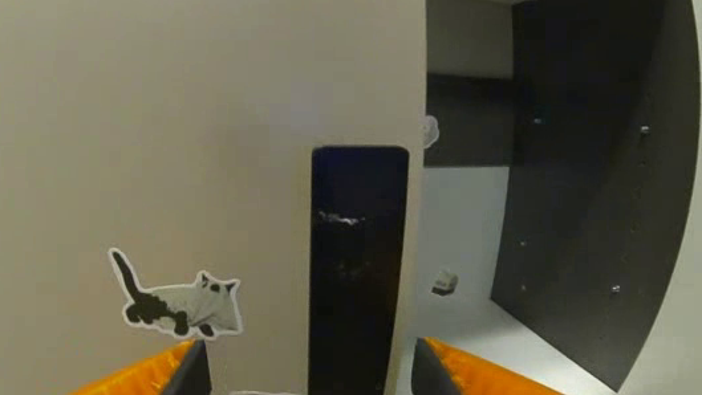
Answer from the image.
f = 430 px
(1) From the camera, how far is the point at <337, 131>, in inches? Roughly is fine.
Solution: That's 6 inches.
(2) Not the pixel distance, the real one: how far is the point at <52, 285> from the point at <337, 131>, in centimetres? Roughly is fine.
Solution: Straight line: 13 centimetres.
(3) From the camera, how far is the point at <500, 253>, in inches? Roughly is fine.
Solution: About 21 inches.
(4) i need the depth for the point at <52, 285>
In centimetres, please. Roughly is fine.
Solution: It's roughly 14 centimetres from the lens.
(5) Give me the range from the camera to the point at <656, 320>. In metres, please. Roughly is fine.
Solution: The point at <656, 320> sits about 0.26 metres away.
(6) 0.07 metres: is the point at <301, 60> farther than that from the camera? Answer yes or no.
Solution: Yes.
